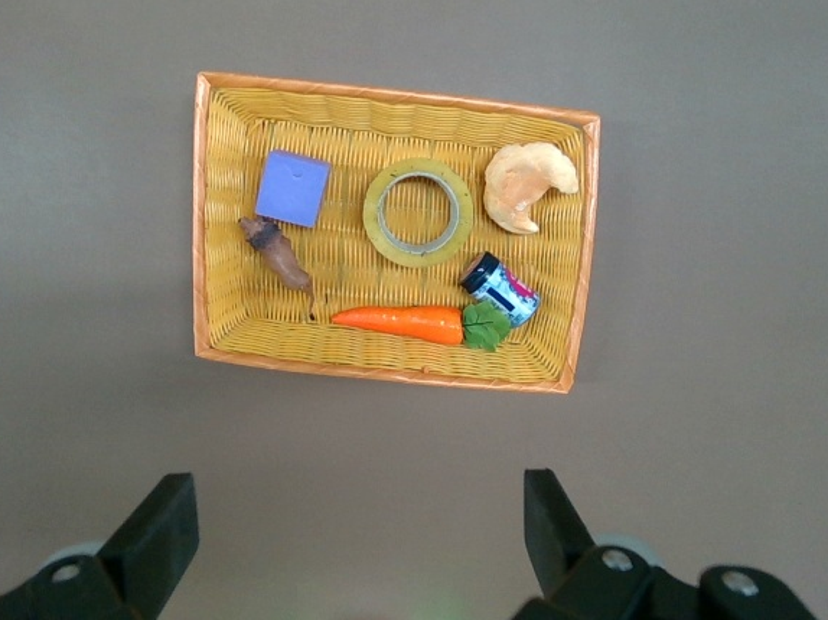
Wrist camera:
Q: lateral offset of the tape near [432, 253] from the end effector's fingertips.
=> Right 5.0 cm
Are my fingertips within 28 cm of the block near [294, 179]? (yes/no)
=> No
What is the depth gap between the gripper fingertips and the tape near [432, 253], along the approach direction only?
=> Approximately 42.8 cm
